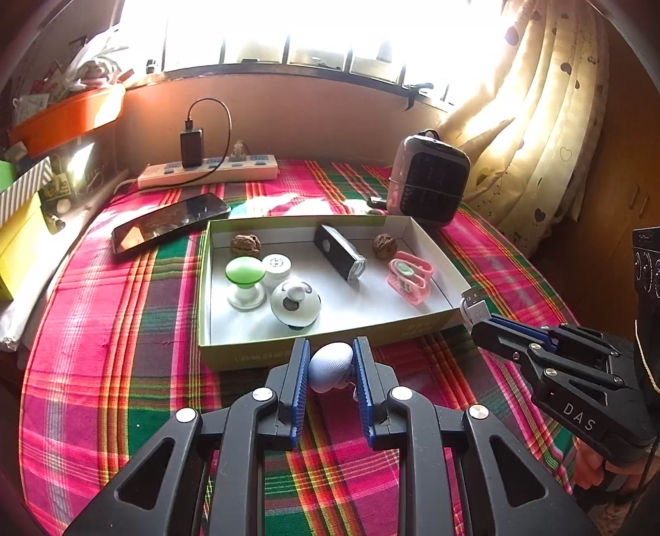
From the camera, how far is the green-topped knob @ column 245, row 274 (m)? 0.192 m
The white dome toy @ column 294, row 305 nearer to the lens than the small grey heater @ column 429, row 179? yes
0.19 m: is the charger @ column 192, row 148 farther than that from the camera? yes
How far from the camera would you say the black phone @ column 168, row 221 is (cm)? 26.3 cm
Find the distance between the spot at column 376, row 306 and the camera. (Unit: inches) 9.3 in
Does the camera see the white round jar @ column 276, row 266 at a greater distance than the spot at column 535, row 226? no
